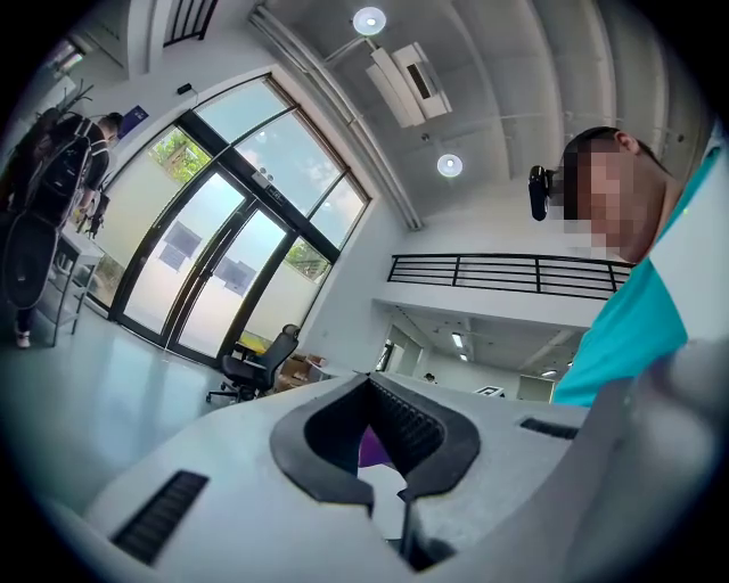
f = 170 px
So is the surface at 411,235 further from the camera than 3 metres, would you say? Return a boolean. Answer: True
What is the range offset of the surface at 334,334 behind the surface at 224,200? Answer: 1.33 metres
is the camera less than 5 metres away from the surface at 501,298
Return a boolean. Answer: True
